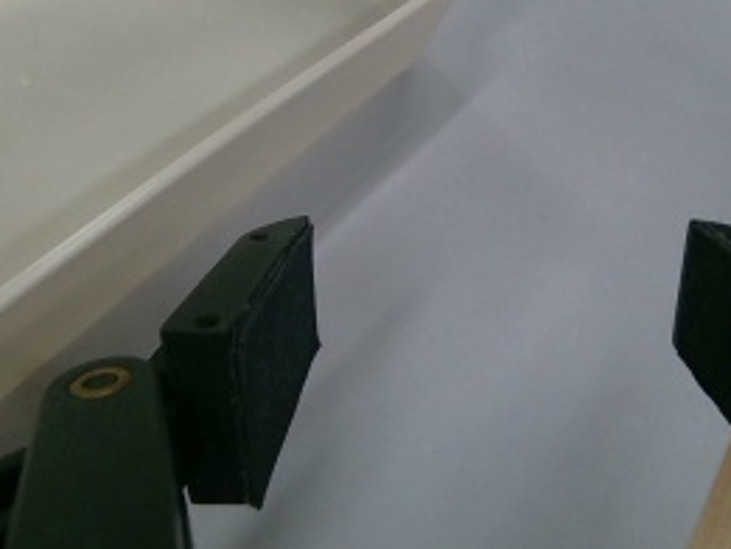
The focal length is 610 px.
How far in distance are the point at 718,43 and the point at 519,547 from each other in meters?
0.240

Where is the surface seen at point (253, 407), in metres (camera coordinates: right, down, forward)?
(-0.014, 0.017, 0.080)

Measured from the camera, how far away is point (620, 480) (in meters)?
0.165

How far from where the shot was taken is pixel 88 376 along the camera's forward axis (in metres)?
0.080

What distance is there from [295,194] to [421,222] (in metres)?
0.038

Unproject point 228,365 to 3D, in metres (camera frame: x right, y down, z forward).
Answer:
(-0.016, 0.011, 0.075)

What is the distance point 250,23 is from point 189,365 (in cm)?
15.4

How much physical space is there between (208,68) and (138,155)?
0.037 m

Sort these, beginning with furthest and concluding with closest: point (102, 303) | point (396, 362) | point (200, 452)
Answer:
point (396, 362), point (102, 303), point (200, 452)

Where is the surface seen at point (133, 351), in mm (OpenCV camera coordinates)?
(-54, 18, 152)

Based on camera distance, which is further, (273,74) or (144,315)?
(273,74)

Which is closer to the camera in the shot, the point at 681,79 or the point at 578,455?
the point at 578,455

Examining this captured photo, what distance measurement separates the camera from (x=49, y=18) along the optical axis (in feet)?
0.601

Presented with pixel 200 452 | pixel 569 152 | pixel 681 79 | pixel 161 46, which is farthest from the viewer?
pixel 681 79

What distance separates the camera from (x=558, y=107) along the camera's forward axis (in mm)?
218

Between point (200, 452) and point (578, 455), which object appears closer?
point (200, 452)

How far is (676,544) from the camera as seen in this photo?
160 mm

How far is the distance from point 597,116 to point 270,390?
186 mm

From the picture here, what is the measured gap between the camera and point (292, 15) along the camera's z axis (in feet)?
0.668

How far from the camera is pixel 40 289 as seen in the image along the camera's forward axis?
10.5 centimetres

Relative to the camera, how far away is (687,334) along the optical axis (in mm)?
106

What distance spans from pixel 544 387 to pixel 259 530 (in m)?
0.084

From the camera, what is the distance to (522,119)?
21.1 cm
